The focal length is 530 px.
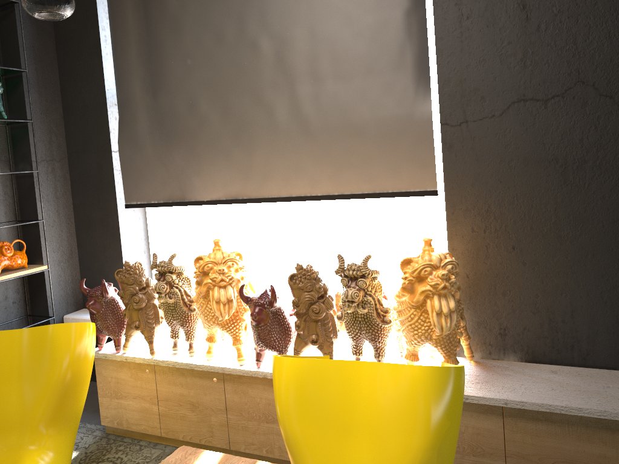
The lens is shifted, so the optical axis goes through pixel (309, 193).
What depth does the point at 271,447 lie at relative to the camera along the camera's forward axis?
2675mm

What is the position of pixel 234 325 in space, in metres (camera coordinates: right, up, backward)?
(-0.38, -0.67, -2.70)

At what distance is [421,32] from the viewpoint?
2.81 m

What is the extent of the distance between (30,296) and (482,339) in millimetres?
3074

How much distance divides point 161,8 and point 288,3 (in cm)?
90

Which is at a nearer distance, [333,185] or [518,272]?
[518,272]

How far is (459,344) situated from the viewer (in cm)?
230

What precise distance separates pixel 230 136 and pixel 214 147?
0.44 feet

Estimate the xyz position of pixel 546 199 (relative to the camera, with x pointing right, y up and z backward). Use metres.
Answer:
(1.06, -0.03, -2.40)

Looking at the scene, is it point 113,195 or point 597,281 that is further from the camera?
point 113,195

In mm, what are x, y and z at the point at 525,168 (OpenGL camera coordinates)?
(979, 114, -2429)

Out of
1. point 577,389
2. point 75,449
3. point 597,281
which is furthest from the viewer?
point 75,449

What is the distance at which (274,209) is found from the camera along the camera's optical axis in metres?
3.56

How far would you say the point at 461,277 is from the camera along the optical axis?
8.51ft

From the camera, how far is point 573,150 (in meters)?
2.34

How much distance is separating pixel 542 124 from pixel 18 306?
3524mm

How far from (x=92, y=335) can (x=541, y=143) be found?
2263 millimetres

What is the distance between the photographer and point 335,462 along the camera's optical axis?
5.57 feet

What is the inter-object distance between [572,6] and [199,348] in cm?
253

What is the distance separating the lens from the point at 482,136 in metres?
2.49

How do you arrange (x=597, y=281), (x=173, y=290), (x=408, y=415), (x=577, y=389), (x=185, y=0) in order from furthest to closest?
(x=185, y=0) > (x=173, y=290) > (x=597, y=281) > (x=577, y=389) > (x=408, y=415)

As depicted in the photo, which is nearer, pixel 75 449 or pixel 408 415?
pixel 408 415

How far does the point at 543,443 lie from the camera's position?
213cm
